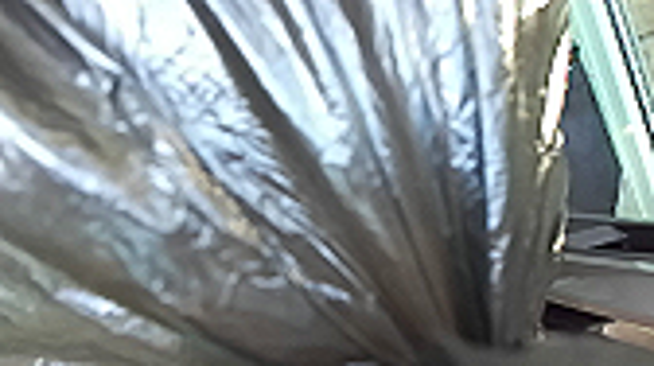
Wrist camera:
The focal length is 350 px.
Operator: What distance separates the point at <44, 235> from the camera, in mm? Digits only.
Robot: 103
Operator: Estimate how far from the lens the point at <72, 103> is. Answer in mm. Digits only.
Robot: 98
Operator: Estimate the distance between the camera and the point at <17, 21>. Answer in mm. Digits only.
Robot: 92
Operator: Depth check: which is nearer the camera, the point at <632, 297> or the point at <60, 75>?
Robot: point at <60, 75>
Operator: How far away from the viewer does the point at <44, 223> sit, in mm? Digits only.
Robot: 102
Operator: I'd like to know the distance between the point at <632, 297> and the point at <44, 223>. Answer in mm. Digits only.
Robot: 278
